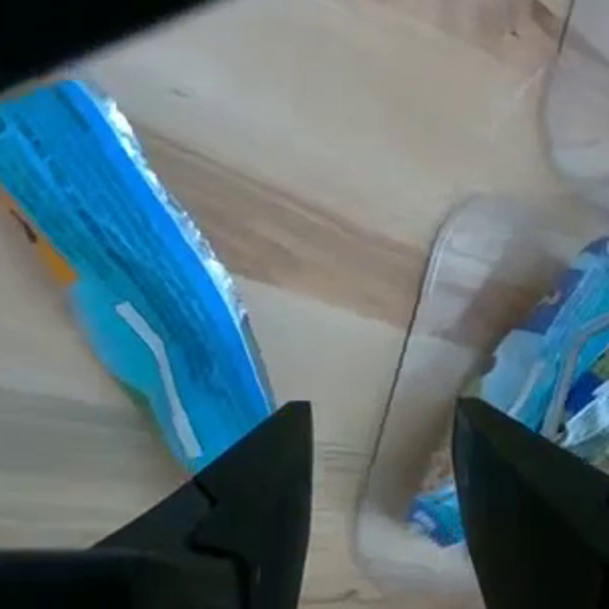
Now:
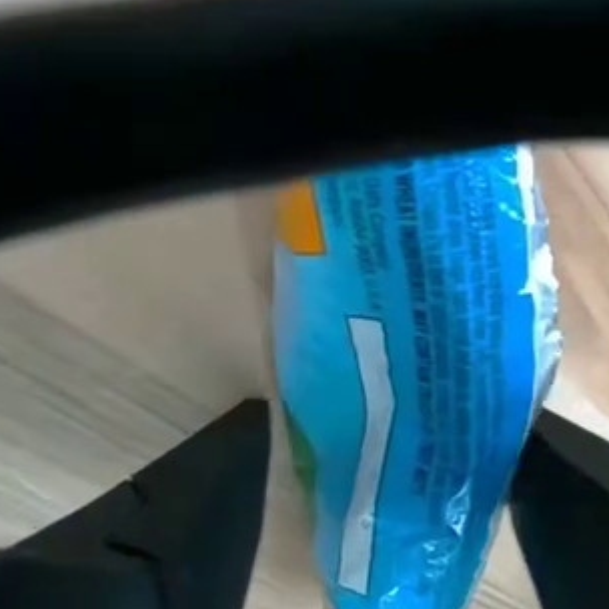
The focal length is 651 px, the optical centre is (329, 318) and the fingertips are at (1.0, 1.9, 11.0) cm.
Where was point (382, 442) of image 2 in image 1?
[166, 365]
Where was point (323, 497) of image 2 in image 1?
[158, 416]
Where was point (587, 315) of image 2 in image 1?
[285, 251]
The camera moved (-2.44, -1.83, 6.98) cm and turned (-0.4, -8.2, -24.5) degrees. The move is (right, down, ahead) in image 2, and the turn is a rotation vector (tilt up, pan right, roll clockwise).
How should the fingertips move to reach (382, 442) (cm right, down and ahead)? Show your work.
Match in image 1: (166, 365)
Lens distortion: small
Without the rotation = (166, 365) rotated by (0.4, 8.2, 24.5) degrees = (256, 309)
Parallax in y = 309 - 442 = -133 px
Pixels from centre = 309 - 318 = -9 px
Depth = (focal length × move down - pixels from centre × move ahead) / parallax = (651 × (-1.83) - (-9) × 6.98) / (-133) = (-1191.33 - (-62.82)) / (-133) = -1128.51 / (-133) = 8.5 cm
Right of the camera = (x - centre x) × depth / focal length = (382 - 329) × 8.5 / 651 = 0.7 cm
Down from the camera = (y - centre y) × depth / focal length = (442 - 318) × 8.5 / 651 = 1.6 cm
Offset = (right, down, depth) - fingertips = (0.7, 1.6, 8.5) - (1.0, 1.9, 11.0) = (-0.3, -0.3, -2.5) cm
Between the fingers? maybe
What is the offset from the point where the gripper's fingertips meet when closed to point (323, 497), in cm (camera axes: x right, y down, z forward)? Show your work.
Match in image 1: (158, 416)
Lens distortion: small
Without the rotation = (158, 416) rotated by (0.4, 8.2, 24.5) degrees = (229, 351)
Parallax in y = 351 - 497 = -146 px
Pixels from centre = 351 - 318 = 33 px
Depth = (focal length × move down - pixels from centre × move ahead) / parallax = (651 × (-1.83) - 33 × 6.98) / (-146) = (-1191.33 - 230.34) / (-146) = -1421.67 / (-146) = 9.7 cm
Right of the camera = (x - centre x) × depth / focal length = (323 - 329) × 9.7 / 651 = -0.1 cm
Down from the camera = (y - centre y) × depth / focal length = (497 - 318) × 9.7 / 651 = 2.7 cm
Offset = (right, down, depth) - fingertips = (-0.1, 2.7, 9.7) - (1.0, 1.9, 11.0) = (-1.1, 0.8, -1.3) cm
Between the fingers? yes
